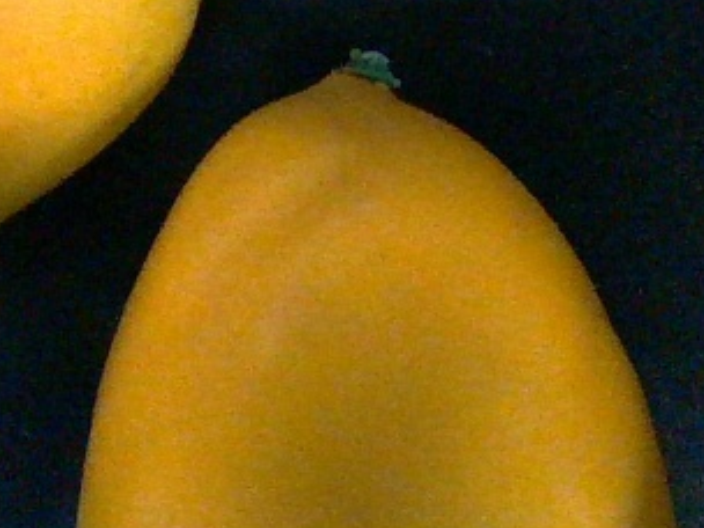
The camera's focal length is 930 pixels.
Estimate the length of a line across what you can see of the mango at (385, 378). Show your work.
Actual size ~ 4.8 cm
Opposite edges: (103, 378), (638, 378)
Apparent size = 638 - 103 = 535 px
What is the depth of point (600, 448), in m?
0.075
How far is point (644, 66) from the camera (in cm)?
12.2
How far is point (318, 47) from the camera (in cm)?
12.2
